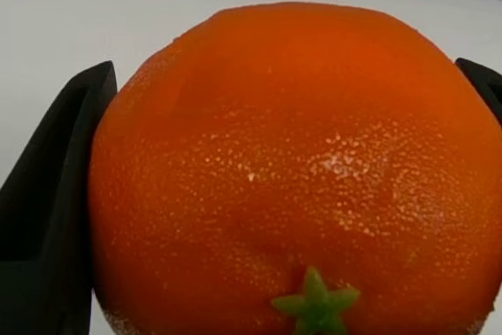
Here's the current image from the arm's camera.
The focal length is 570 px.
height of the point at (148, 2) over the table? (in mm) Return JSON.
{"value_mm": 0}
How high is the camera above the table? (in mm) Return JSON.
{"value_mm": 285}
